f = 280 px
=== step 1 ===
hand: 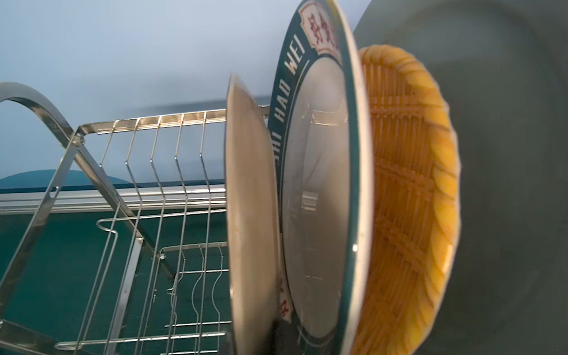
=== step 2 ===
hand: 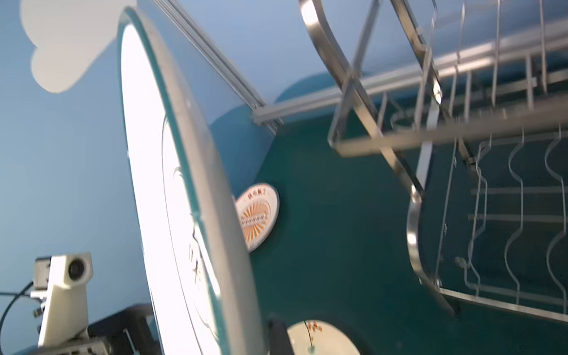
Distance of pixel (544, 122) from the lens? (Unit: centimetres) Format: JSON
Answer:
{"answer_cm": 14.0}
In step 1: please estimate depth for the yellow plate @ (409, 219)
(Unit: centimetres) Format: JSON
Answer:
{"answer_cm": 12.1}
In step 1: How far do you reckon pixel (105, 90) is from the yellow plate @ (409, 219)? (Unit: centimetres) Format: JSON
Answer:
{"answer_cm": 45.1}
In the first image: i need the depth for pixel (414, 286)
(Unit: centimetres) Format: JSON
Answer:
{"answer_cm": 11.4}
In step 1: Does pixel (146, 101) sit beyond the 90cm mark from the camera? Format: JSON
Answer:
{"answer": false}
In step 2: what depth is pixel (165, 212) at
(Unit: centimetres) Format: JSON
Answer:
{"answer_cm": 18.0}
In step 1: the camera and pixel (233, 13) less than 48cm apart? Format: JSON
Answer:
{"answer": true}
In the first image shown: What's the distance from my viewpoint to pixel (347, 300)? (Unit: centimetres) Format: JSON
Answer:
{"answer_cm": 7.8}
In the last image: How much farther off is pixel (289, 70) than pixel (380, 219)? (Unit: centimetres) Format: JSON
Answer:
{"answer_cm": 20.8}
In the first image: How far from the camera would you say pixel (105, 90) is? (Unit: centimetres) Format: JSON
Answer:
{"answer_cm": 39.8}
